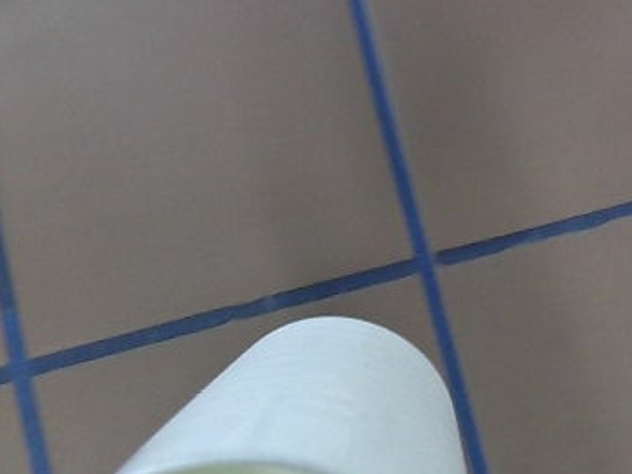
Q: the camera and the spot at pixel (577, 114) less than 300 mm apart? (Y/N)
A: N
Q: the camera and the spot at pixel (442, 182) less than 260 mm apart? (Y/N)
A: N
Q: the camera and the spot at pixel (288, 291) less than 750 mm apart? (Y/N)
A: Y
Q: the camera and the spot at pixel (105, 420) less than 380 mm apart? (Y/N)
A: N
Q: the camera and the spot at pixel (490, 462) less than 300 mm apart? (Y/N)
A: N
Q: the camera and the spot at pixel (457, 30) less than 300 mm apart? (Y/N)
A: N
